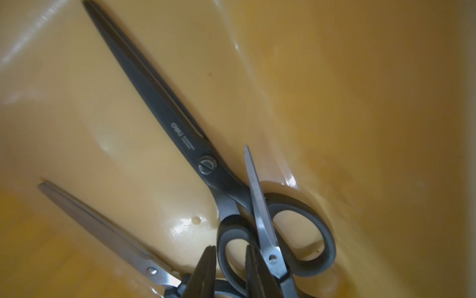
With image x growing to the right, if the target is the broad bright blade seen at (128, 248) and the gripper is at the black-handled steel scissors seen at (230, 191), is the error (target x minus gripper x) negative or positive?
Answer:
negative
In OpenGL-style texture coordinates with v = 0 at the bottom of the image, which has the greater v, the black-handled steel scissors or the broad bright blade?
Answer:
the black-handled steel scissors
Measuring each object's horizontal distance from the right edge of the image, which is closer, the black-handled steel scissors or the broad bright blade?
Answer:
the black-handled steel scissors
